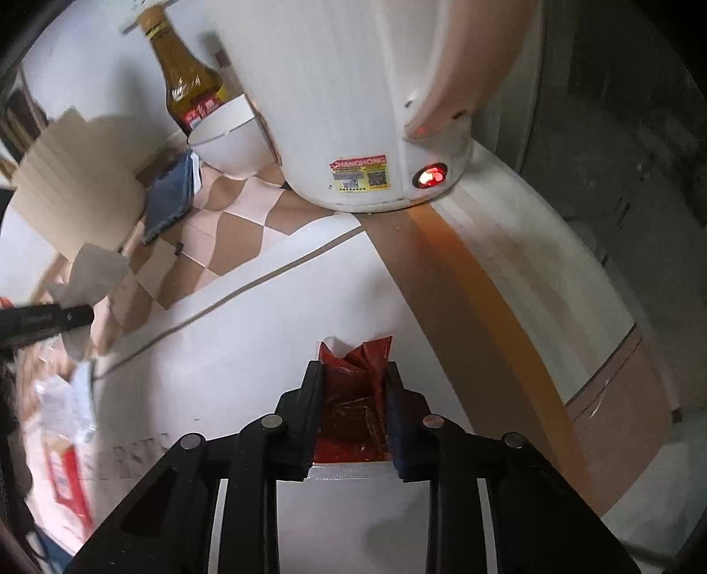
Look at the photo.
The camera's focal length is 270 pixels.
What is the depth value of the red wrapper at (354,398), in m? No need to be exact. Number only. 0.11
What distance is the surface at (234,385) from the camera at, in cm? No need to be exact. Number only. 15
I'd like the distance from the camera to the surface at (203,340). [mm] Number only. 169
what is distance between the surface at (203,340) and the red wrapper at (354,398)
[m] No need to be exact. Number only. 0.12
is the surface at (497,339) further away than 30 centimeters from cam no
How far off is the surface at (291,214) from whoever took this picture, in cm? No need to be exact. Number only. 20
